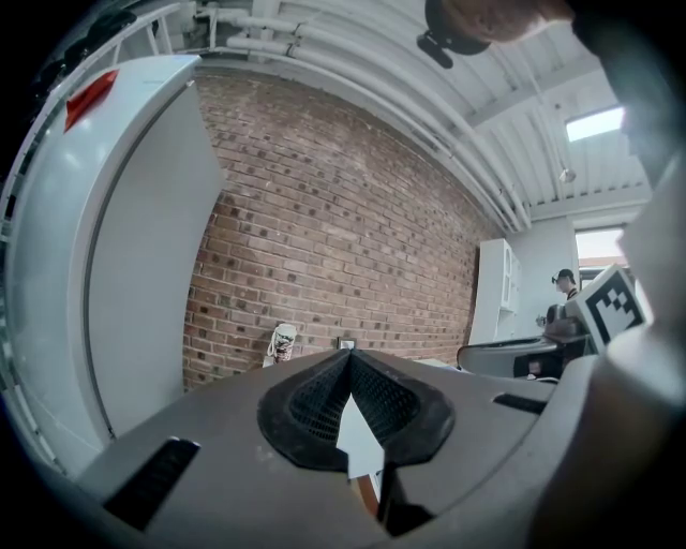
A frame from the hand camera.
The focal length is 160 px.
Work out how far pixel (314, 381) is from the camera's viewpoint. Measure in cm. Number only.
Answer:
7.1
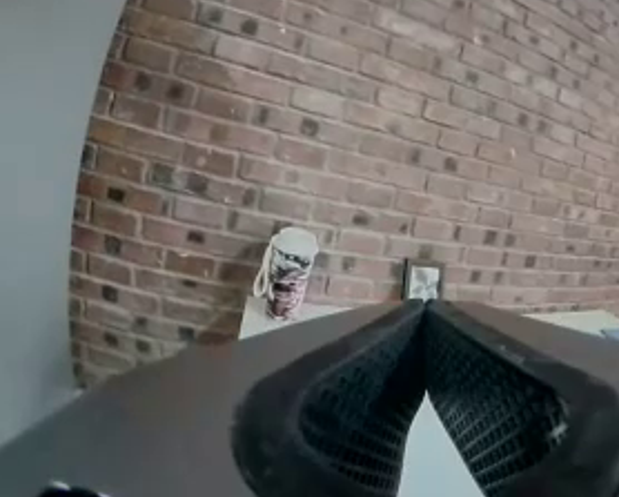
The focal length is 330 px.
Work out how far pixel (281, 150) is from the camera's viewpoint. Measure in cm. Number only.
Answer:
70.9
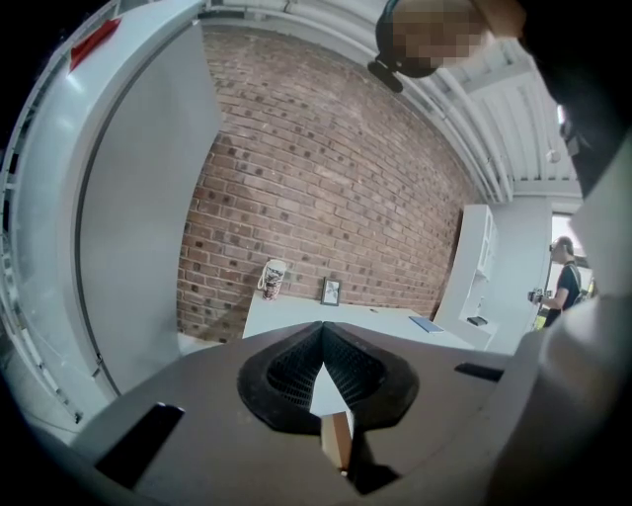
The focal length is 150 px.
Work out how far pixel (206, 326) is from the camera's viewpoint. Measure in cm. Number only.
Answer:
66.1
